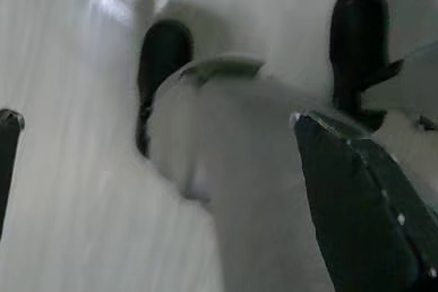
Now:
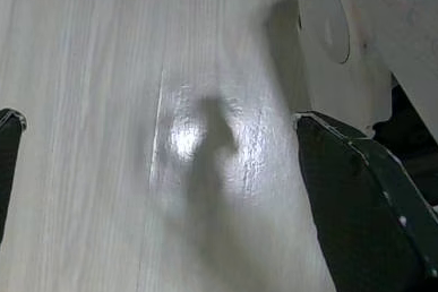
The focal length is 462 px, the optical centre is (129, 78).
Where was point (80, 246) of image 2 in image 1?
[26, 81]
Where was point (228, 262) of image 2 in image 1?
[138, 97]
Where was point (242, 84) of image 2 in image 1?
out of view
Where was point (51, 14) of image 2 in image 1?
out of view
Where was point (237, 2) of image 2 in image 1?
out of view
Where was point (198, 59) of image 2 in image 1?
out of view
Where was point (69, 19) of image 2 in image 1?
out of view
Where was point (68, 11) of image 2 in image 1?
out of view
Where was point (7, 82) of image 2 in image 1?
out of view
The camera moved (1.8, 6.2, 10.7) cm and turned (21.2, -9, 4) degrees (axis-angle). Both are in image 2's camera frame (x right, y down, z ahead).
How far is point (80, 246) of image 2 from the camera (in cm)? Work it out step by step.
Match in image 1: (26, 81)
Lens distortion: small
Without the rotation = (26, 81) rotated by (-21.2, 9, -4) degrees = (103, 264)
Disparity in x = 103 - 80 = 23 px
Pixels from centre = 103 - 129 = -26 px
Depth = (focal length × move right - pixels from centre × move ahead) / disparity = (462 × 1.8 - (-26) × 10.7) / 23 = (831.6 - (-278.2)) / 23 = 1109.8 / 23 = 48.3 cm
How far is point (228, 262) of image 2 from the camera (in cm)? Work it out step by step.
Match in image 1: (138, 97)
Lens distortion: small
Without the rotation = (138, 97) rotated by (-21.2, 9, -4) degrees = (224, 278)
Disparity in y = 278 - 262 = 16 px
Pixels from centre = 278 - 78 = 200 px
Depth = (focal length × move down - pixels from centre × move ahead) / disparity = (462 × 6.2 - 200 × 10.7) / 16 = (2864.4 - 2140) / 16 = 724.4 / 16 = 45.3 cm
